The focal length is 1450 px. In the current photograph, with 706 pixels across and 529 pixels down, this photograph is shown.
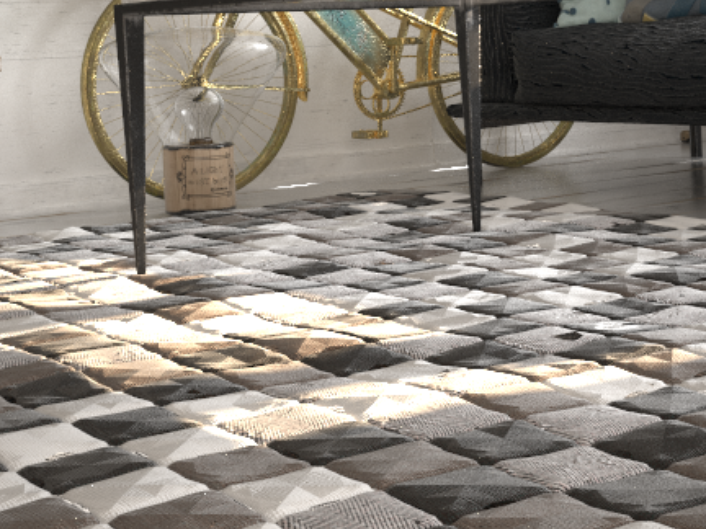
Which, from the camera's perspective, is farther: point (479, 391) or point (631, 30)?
point (631, 30)

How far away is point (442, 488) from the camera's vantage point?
3.93 feet

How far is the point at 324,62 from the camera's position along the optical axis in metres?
4.05

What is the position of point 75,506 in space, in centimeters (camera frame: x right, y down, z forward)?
(-22, 19, 124)

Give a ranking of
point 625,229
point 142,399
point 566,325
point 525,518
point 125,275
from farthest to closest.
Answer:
point 625,229 > point 125,275 > point 566,325 > point 142,399 > point 525,518

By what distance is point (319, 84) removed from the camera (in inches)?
159

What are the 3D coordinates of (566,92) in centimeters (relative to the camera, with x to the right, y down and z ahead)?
(49, -40, 330)

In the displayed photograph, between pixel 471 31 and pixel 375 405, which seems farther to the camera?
pixel 471 31

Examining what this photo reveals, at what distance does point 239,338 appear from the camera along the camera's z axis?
6.16 ft

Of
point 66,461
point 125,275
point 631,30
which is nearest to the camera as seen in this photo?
point 66,461

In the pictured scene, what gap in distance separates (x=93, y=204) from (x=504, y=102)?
1.06m

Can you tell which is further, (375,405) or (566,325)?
(566,325)

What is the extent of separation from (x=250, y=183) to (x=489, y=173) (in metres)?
0.67

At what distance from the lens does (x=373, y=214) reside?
3.10 meters

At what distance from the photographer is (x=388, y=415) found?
1445 mm

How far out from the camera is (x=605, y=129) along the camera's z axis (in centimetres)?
464

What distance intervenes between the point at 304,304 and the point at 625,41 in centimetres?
142

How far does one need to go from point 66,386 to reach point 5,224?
1.86 m

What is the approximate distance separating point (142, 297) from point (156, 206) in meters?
1.44

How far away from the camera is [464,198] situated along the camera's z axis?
10.8ft

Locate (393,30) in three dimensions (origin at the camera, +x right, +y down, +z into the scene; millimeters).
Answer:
(115, -679, 4162)

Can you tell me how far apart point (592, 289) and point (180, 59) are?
1.39 meters

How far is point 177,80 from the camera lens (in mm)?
3203
